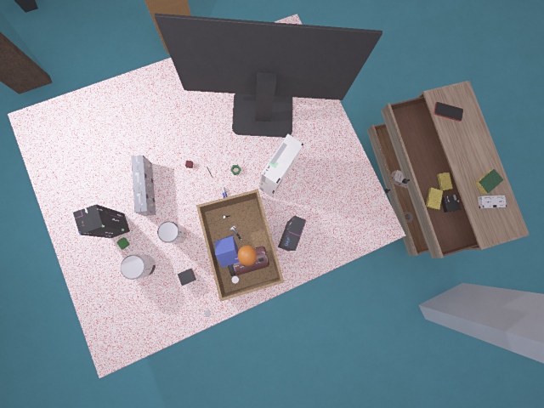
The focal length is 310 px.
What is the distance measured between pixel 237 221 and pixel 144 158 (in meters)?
0.368

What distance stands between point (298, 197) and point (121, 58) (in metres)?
1.660

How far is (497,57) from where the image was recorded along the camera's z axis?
219.9 cm

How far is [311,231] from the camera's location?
3.608ft

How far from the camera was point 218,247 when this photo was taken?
3.166 ft

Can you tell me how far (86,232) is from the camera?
85.7cm

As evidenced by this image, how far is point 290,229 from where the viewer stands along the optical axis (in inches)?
35.60

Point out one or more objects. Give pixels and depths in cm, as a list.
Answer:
- can (138, 266): 93.6 cm
- box (280, 165): 90.7 cm

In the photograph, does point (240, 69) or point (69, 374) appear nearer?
point (240, 69)

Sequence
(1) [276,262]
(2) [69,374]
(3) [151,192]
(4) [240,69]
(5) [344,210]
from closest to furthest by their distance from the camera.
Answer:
1. (4) [240,69]
2. (1) [276,262]
3. (3) [151,192]
4. (5) [344,210]
5. (2) [69,374]

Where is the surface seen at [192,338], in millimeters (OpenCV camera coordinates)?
(-451, 765, 1773)

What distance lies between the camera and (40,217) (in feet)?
5.973

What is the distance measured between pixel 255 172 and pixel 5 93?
6.096ft

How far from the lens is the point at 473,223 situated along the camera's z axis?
148.3 centimetres

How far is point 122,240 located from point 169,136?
15.45 inches

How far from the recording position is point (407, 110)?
165.4 cm

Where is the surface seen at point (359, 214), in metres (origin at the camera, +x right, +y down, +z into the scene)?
(0.316, 0.038, 1.121)

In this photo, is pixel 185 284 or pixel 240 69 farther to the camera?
pixel 185 284
